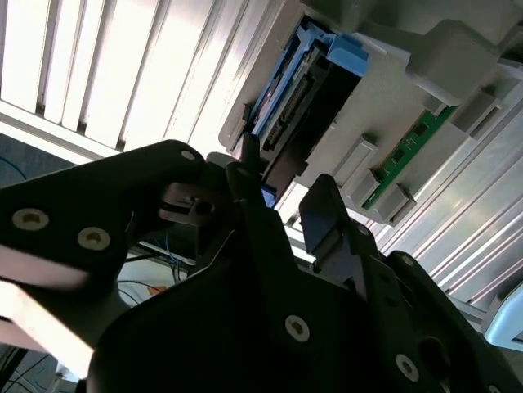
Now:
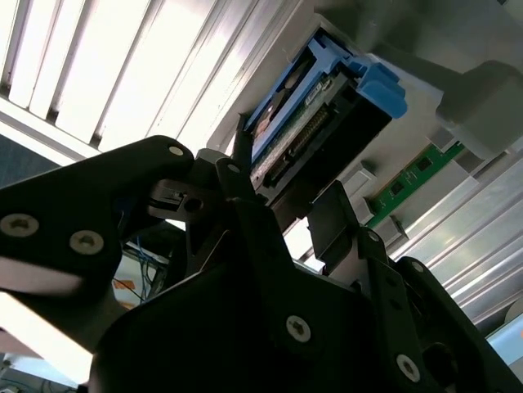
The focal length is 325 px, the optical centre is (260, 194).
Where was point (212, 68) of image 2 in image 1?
[215, 66]
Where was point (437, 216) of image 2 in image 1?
[444, 179]
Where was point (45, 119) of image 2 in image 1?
[76, 131]
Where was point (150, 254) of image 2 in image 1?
[180, 258]
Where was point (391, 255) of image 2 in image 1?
[401, 225]
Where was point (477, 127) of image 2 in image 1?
[439, 77]
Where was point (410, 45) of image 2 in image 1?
[392, 20]
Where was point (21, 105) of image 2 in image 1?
[55, 121]
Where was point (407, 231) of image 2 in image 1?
[415, 197]
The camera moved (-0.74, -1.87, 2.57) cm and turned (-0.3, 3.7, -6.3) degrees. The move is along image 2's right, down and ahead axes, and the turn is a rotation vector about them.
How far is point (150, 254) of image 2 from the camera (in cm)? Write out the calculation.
Same point in image 1: (180, 258)
Lens distortion: small
With the camera's turn undone = (180, 258) rotated by (0.3, -3.7, 6.3) degrees = (151, 247)
Shift in y = 247 - 254 = -7 px, too small to triangulate
Depth by eye: about 112.9 cm
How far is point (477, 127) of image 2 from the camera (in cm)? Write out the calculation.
Same point in image 1: (439, 77)
Lens distortion: small
With the camera's turn undone = (439, 77) rotated by (0.3, -3.7, 6.3) degrees = (424, 98)
Shift in x = 424 - 477 = -53 px
Pixels from centre = 424 - 260 = 164 px
Depth = (focal length * move right - pixels from centre * move ahead) / shift = (325 * (-0.74) - 164 * 2.57) / (-53) = (-240.5 - 421.48) / (-53) = -661.98 / (-53) = 12.5 cm
